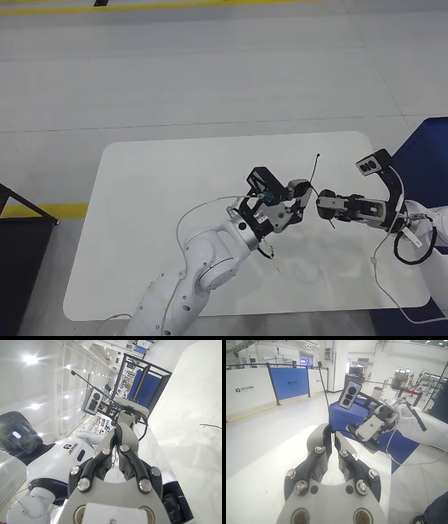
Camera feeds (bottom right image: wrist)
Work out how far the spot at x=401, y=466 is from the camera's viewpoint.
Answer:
3.9 feet.
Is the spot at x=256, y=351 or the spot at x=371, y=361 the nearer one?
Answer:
The spot at x=256, y=351.
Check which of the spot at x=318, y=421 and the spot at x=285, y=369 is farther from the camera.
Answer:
The spot at x=285, y=369.
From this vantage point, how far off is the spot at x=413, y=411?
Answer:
0.6 feet.
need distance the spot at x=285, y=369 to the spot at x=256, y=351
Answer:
8.6 feet.
